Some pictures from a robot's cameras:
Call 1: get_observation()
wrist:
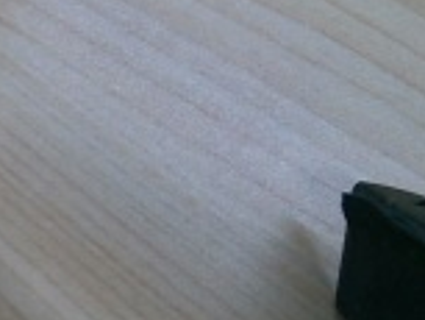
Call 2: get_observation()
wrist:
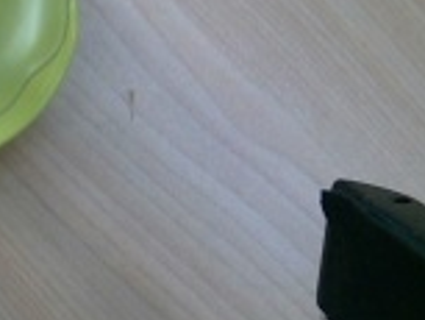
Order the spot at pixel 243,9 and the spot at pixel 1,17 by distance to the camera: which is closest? spot at pixel 1,17
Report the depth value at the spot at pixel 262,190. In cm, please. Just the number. 21.6
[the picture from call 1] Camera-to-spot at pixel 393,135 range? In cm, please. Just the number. 12.3
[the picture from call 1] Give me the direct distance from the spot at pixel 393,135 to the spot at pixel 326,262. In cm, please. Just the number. 2.8
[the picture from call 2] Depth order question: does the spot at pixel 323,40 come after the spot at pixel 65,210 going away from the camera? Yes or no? Yes
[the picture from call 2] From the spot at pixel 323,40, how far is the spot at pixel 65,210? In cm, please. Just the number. 11.4
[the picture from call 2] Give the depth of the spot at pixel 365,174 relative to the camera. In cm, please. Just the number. 23.0
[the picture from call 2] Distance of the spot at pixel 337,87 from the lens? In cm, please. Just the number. 23.4
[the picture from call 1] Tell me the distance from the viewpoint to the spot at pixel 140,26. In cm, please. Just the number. 11.8
